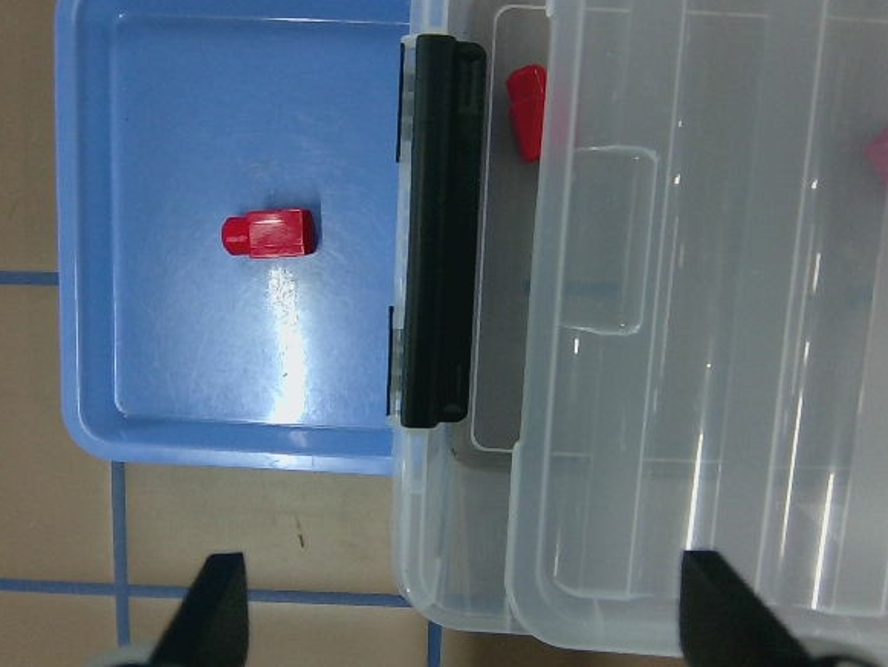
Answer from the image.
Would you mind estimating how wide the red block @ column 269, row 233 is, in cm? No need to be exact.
approx. 3 centimetres

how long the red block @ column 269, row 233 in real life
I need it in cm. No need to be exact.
approx. 6 centimetres

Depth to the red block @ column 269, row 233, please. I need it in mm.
approx. 470 millimetres

